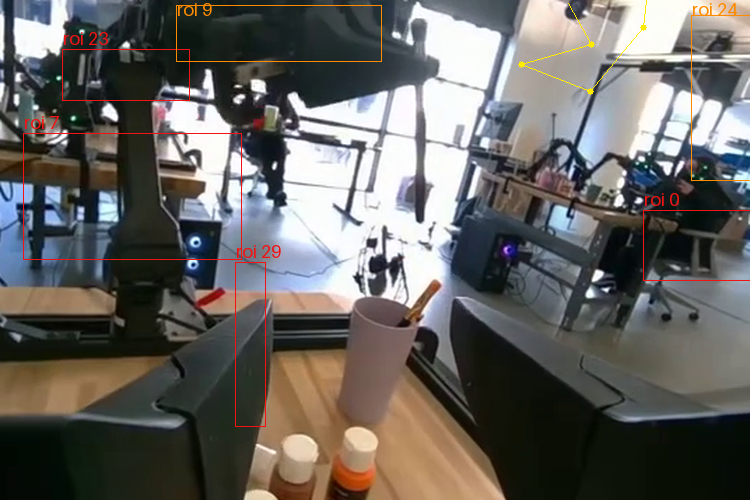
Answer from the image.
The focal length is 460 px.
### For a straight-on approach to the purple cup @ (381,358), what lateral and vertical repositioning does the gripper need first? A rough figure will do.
5 cm to the right and 24 cm down

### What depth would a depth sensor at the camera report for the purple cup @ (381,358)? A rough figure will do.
~50 cm

